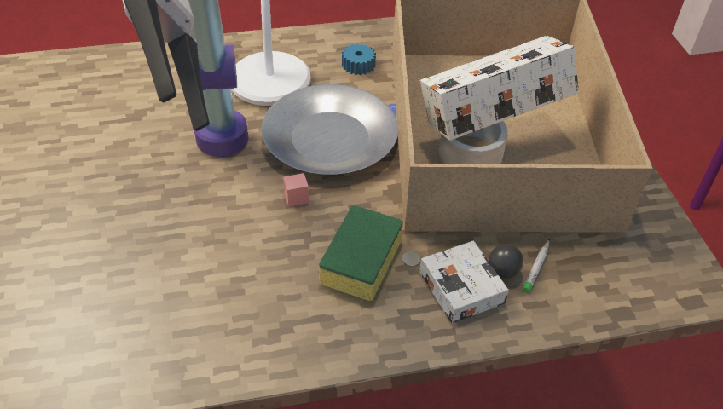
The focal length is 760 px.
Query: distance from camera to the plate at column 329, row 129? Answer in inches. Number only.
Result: 45.4
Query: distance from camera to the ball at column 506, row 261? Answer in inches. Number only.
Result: 37.0
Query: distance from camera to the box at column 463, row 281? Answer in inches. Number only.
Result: 36.5
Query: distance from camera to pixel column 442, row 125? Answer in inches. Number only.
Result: 41.1
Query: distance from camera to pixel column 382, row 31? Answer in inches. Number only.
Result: 52.8
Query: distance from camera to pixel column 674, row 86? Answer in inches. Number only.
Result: 95.8
